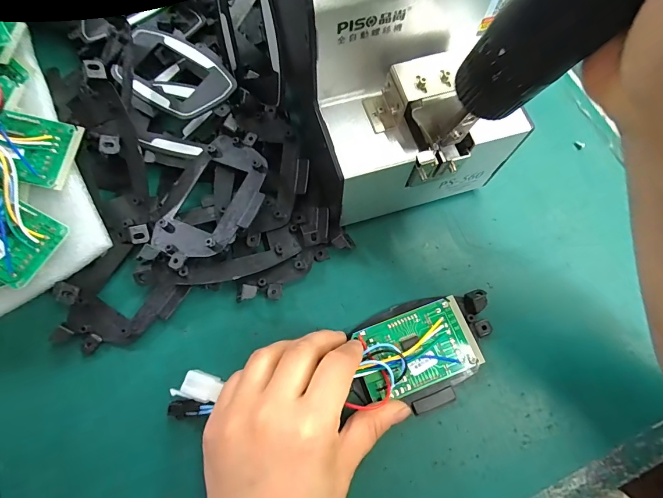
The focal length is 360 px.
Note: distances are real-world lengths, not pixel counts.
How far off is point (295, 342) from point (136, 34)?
28.4 cm

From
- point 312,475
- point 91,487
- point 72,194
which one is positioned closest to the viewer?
point 312,475

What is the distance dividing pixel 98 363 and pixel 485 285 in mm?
283

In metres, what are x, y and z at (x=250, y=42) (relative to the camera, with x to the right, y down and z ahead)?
(-0.071, -0.182, 0.318)

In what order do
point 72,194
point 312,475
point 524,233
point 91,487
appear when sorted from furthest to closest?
point 524,233
point 72,194
point 91,487
point 312,475

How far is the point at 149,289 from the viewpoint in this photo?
25.9 cm

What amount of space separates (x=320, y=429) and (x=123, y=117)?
0.808 feet

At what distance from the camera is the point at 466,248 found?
0.281 metres

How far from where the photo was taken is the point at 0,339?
0.246m

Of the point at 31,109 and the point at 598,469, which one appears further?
the point at 31,109

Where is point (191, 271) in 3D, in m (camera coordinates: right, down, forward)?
(-0.098, 0.016, 0.253)

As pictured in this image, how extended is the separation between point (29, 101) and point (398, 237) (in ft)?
1.001

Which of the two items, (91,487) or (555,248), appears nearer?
(91,487)

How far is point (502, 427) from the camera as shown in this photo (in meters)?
0.239

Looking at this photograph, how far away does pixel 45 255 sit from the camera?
244 millimetres

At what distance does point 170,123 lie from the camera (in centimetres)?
29.1

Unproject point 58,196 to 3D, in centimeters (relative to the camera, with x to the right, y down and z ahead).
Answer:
(-19.5, -3.7, 25.8)

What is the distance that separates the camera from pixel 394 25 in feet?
0.613

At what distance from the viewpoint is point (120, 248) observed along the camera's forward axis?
26.8cm

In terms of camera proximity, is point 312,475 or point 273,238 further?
point 273,238

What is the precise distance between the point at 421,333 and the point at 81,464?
0.238 meters

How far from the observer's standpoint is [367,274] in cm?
27.2

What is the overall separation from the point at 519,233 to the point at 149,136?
0.986 feet
